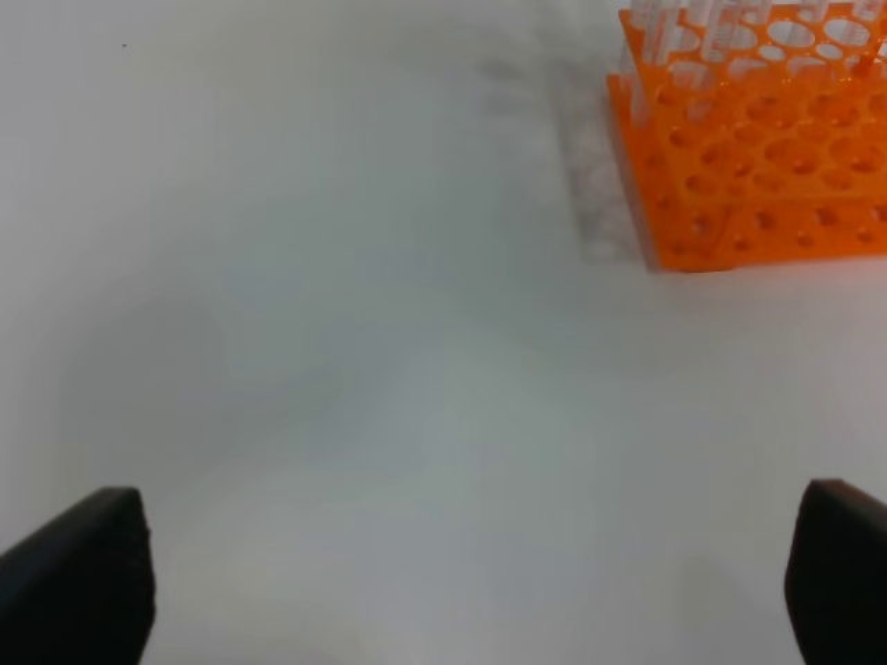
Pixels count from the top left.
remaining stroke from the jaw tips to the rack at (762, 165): 279mm
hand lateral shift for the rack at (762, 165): 138mm right
